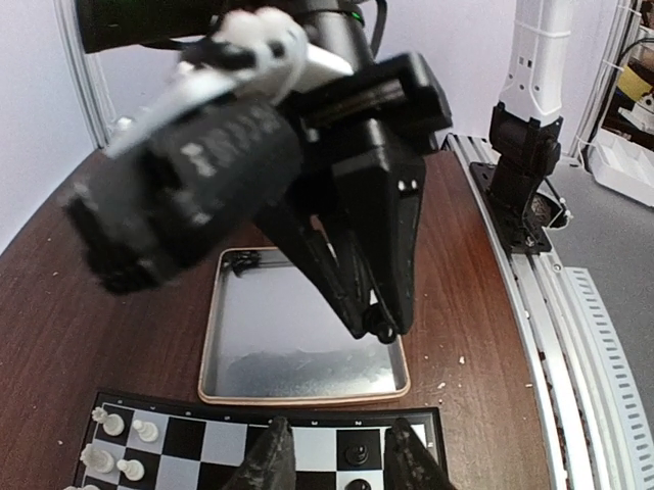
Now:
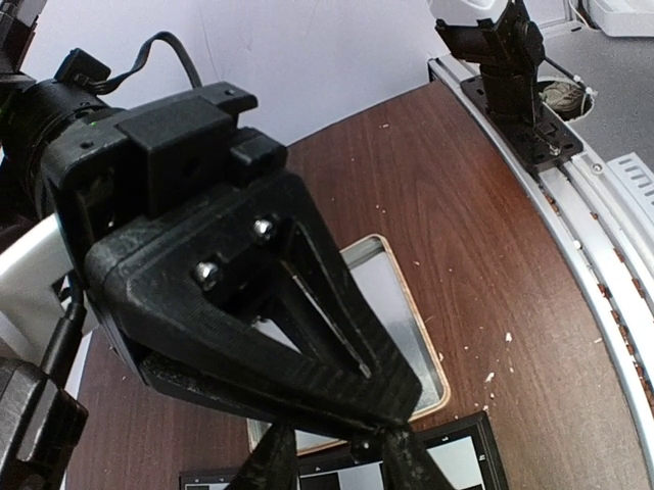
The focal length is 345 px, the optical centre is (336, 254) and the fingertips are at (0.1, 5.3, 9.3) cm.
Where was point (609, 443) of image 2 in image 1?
[525, 461]
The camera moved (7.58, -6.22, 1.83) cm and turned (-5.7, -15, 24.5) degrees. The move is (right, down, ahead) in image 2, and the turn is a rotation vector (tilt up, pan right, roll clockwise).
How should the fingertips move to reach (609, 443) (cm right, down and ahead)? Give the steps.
Same point in image 1: (525, 461)
Lens distortion: noticeable, but triangulation still works here
Corrected for the turn = (525, 461) rotated by (5.7, 15, -24.5) degrees = (733, 327)
Shift in x = 733 - 609 = 124 px
Pixels from centre = 733 - 336 = 397 px
Depth = (focal length * move right - pixels from centre * move ahead) / shift = (345 * 7.58 - 397 * 1.83) / 124 = (2615.1 - 726.51) / 124 = 1888.59 / 124 = 15.2 cm
Right of the camera ~ 17.8 cm
Down from the camera ~ 12.3 cm
Offset = (right, down, depth) - fingertips = (17.8, 12.3, 15.2) - (0.1, 5.3, 9.3) = (17.7, 7.0, 5.9) cm
Would the fingertips close on that exact spot? no
